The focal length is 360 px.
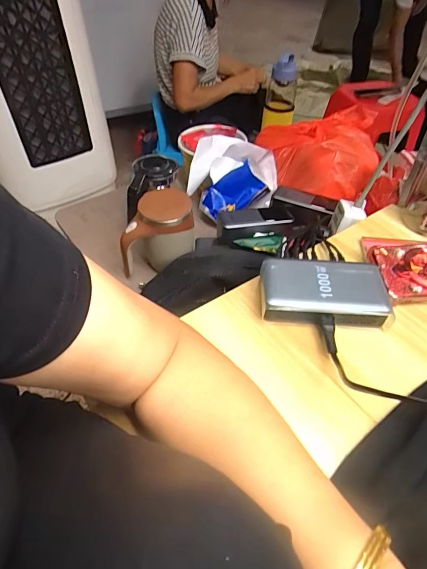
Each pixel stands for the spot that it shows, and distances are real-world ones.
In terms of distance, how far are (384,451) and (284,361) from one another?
11.1 centimetres

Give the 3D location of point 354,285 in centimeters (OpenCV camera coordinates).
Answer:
(15.0, 0.1, 38.8)

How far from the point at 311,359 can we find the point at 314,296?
67mm

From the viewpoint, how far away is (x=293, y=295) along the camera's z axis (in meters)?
0.380

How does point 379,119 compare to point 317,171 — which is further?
point 379,119

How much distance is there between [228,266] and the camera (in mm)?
541

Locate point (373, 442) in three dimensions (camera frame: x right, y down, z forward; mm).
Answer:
(134, 132, 305)

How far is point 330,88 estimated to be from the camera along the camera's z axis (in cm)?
253.5

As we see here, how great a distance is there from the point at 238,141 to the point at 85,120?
53.0 cm

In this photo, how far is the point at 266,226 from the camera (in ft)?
2.063

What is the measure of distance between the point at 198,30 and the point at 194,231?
0.868m

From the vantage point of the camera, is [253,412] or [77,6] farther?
[77,6]

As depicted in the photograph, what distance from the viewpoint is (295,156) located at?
70.1 centimetres

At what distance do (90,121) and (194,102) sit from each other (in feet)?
1.502

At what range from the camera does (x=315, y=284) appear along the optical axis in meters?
0.389

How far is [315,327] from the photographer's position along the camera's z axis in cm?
38.2

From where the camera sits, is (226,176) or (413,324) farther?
(226,176)

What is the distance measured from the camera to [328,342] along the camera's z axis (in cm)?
35.7

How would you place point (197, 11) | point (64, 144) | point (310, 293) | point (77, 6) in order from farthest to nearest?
1. point (197, 11)
2. point (64, 144)
3. point (77, 6)
4. point (310, 293)

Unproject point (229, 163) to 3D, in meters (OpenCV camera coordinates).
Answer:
(0.034, -0.248, 0.744)

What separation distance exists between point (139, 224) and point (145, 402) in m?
0.398

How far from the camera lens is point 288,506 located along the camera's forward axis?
0.587 feet

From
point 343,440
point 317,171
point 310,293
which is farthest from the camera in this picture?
point 317,171
